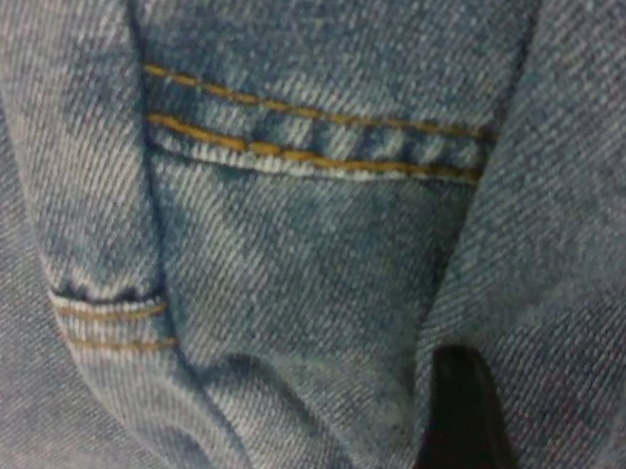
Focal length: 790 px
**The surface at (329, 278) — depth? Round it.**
About 0.11 meters.

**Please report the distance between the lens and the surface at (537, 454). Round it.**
About 0.12 meters.

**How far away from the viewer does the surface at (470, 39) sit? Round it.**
About 0.10 meters.

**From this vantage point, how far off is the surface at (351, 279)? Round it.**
About 0.11 meters.

